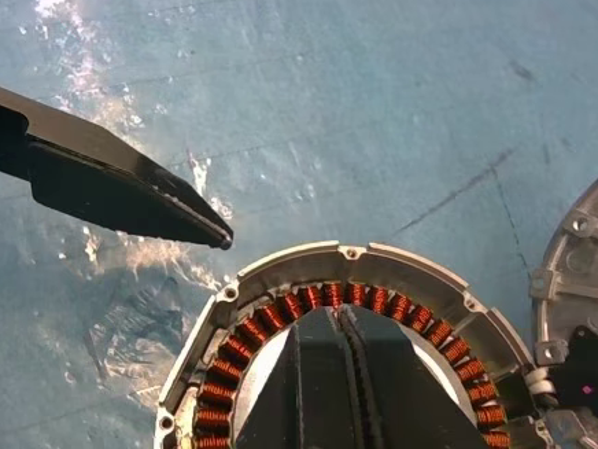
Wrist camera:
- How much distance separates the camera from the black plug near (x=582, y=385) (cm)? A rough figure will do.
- 13 cm
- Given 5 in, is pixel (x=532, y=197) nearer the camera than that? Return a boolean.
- false
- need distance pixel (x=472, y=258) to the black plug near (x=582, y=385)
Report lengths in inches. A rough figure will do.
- 3 in
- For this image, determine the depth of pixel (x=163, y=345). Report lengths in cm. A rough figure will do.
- 16 cm
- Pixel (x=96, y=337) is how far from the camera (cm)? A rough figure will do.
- 16 cm
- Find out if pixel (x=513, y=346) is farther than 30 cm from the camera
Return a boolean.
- false
